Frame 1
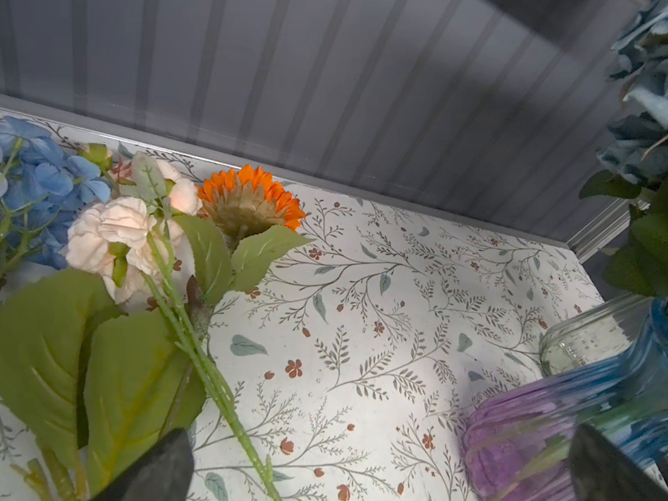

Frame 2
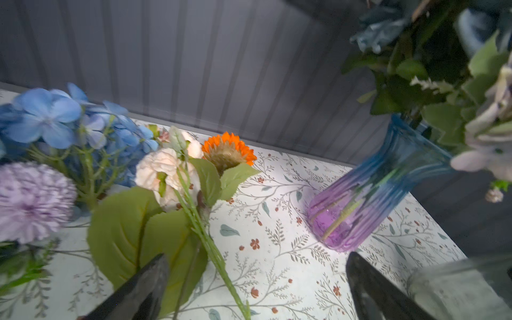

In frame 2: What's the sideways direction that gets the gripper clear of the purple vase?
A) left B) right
A
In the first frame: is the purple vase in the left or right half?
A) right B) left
A
